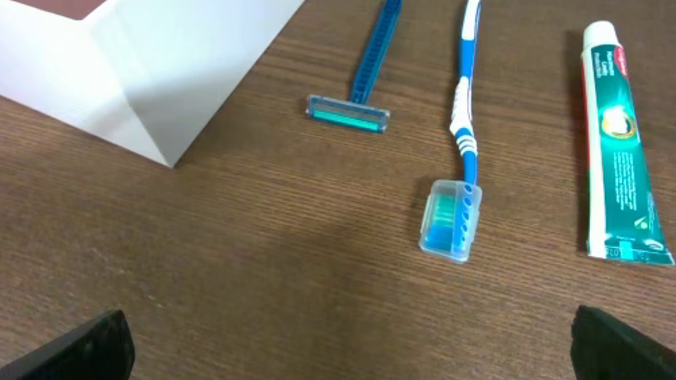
Distance of the spot at pixel 353,174 from the lens? In cm, please. Answer in a sentence.

In camera coordinates, the spot at pixel 353,174 has a depth of 22.5 centimeters.

please estimate depth for the spot at pixel 533,28
In cm, please. Answer in a sentence.

In camera coordinates, the spot at pixel 533,28 has a depth of 27.6 centimeters.

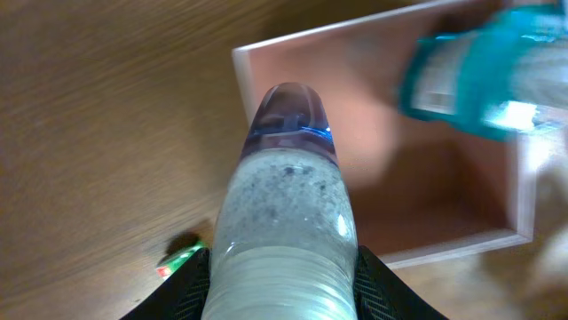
Distance of the spot at pixel 64,164 from the lens? In cm, please. Answer in a sentence.

In camera coordinates, the spot at pixel 64,164 has a depth of 30.9 centimeters.

please estimate depth for the spot at pixel 487,30
In cm, please. Answer in a sentence.

In camera coordinates, the spot at pixel 487,30 has a depth of 17.9 centimeters.

